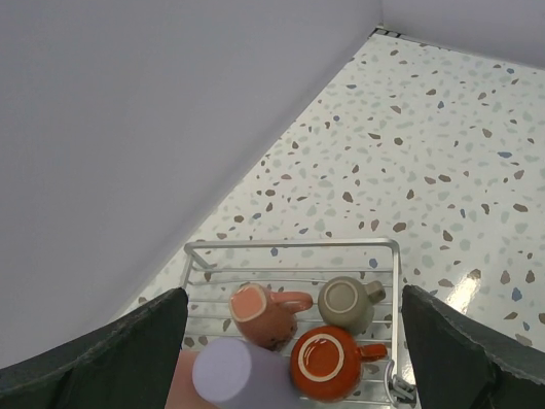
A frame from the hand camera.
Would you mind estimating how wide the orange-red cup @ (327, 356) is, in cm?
Approx. 7.7 centimeters
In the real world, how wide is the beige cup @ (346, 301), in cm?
Approx. 6.7 centimeters
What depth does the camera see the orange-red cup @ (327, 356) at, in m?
Approx. 0.427 meters
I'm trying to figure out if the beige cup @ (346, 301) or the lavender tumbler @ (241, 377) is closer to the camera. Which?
The lavender tumbler
